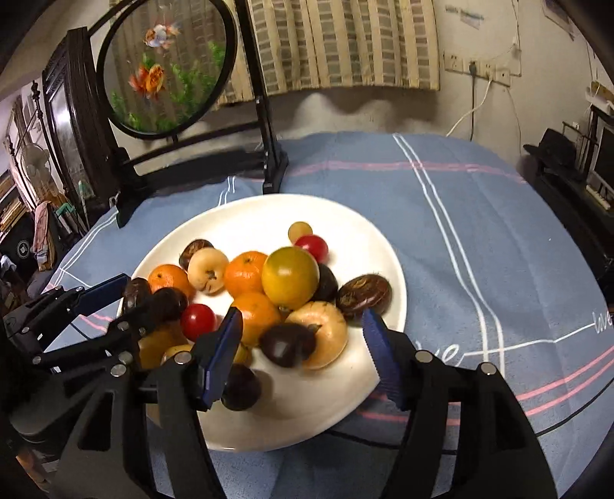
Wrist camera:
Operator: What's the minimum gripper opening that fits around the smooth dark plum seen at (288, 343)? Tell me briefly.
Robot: Probably around 3.3 cm.
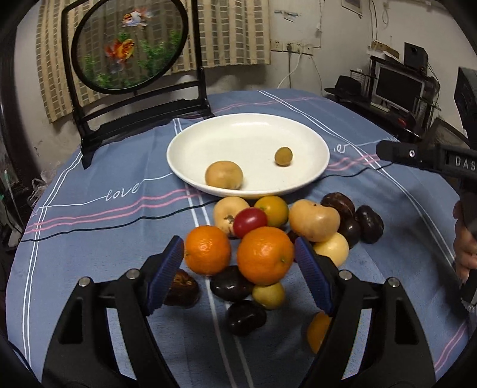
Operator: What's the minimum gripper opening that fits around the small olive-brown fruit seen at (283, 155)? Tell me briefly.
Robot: Probably around 2.7 cm.
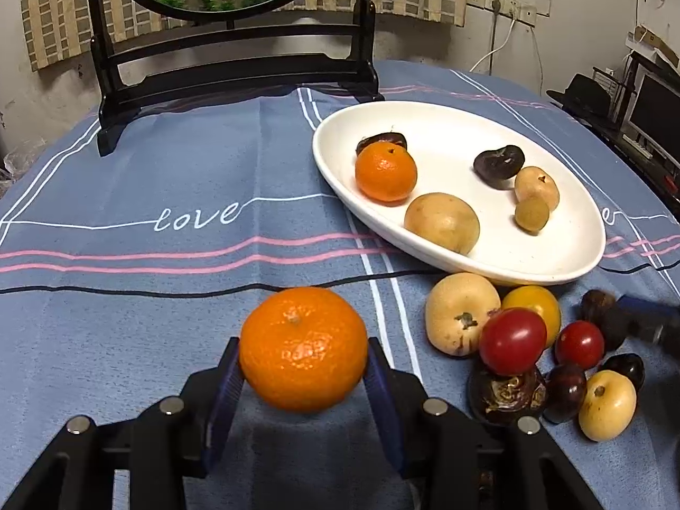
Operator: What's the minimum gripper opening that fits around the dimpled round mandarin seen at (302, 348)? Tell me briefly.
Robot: Probably around 4.2 cm.
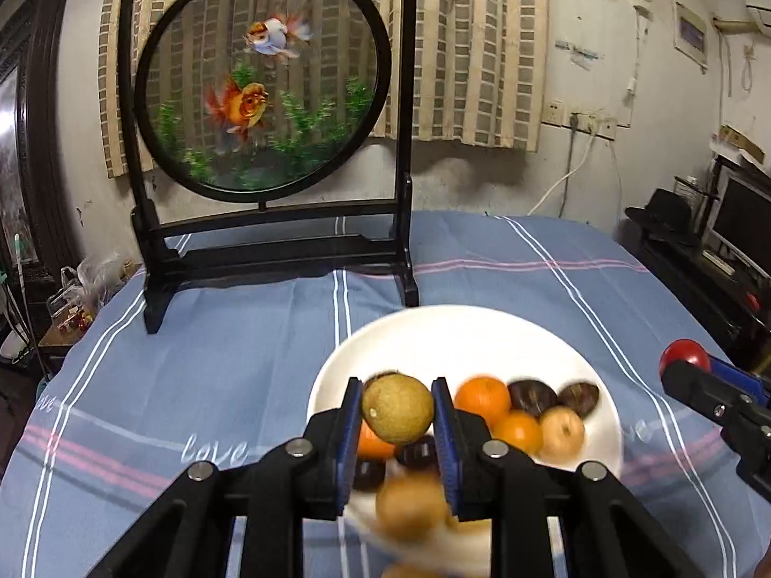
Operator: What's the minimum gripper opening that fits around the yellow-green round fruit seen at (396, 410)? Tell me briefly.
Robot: Probably around 2.5 cm.
